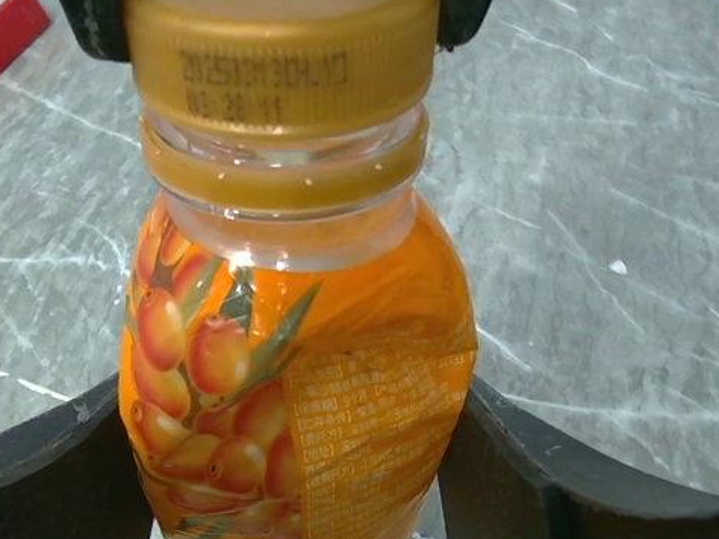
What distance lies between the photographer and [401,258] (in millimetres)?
86

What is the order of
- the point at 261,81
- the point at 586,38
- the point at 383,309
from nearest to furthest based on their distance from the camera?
the point at 261,81 < the point at 383,309 < the point at 586,38

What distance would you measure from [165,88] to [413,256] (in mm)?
41

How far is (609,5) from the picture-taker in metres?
0.472

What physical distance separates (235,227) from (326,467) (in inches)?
1.73

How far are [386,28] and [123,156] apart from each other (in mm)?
445

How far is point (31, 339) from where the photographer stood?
0.370 meters

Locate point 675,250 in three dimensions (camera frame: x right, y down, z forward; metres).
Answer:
(0.175, -0.010, 0.336)

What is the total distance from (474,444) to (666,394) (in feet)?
0.745

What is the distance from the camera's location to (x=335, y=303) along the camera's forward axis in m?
0.080

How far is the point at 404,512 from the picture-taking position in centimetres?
11.6

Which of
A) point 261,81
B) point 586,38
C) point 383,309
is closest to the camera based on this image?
point 261,81

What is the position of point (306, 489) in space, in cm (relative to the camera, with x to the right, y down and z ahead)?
(-0.9, 3.6, 9.6)

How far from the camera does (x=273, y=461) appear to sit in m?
0.090

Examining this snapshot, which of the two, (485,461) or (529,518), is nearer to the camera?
(529,518)

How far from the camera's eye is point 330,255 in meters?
0.078

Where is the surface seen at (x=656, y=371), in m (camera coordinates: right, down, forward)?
(0.147, 0.051, 0.298)

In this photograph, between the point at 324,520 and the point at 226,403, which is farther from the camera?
the point at 324,520

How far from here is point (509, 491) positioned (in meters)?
0.086

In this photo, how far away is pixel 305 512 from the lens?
0.099 m

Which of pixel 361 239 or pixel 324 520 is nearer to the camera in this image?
pixel 361 239

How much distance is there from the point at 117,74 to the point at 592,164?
0.409 m

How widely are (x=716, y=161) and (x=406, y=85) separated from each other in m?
0.368
